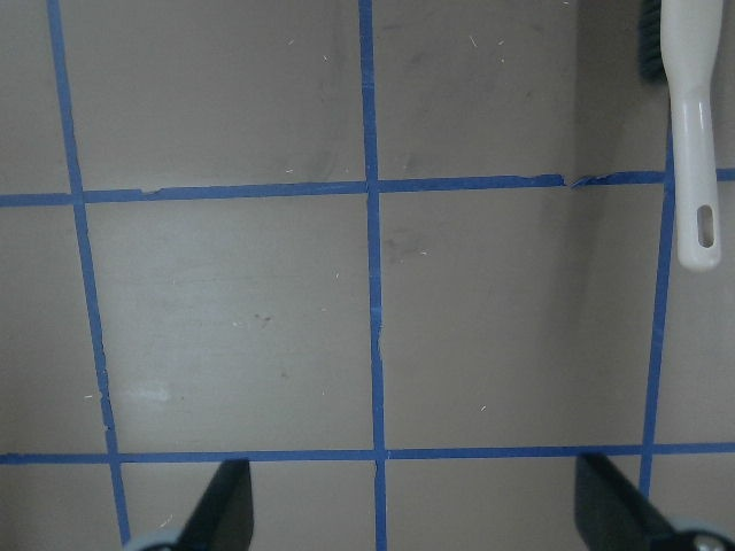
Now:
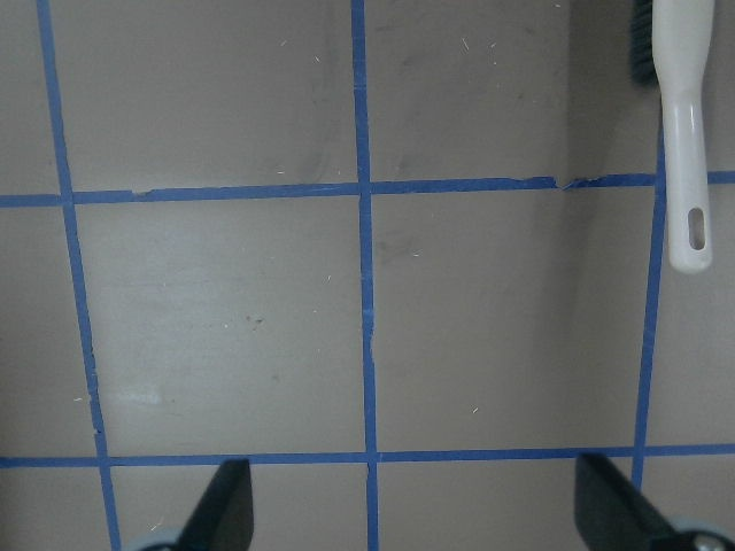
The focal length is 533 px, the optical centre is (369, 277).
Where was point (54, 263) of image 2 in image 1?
[65, 262]
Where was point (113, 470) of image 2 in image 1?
[123, 466]
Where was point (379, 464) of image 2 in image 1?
[387, 461]
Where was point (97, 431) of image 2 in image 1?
[107, 427]
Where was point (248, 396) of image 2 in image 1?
[257, 394]
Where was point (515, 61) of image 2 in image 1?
[523, 59]
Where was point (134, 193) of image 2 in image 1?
[144, 192]
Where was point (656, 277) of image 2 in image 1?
[665, 274]
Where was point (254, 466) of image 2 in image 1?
[261, 464]
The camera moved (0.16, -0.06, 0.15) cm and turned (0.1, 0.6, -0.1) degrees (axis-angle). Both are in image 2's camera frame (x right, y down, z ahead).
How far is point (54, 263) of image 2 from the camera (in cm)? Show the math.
Same point in image 1: (65, 262)
Lens distortion: small
Corrected for the turn = (65, 262) rotated by (-0.1, -0.6, 0.1) degrees = (58, 262)
Parallax in x = 58 - 54 = 4 px, too small to triangulate
Estimated depth: about 45.0 cm
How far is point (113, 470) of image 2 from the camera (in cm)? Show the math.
Same point in image 1: (123, 466)
Lens distortion: small
Corrected for the turn = (123, 466) rotated by (-0.1, -0.6, 0.1) degrees = (116, 468)
Parallax in x = 116 - 113 = 3 px, too small to triangulate
Estimated depth: about 49.1 cm
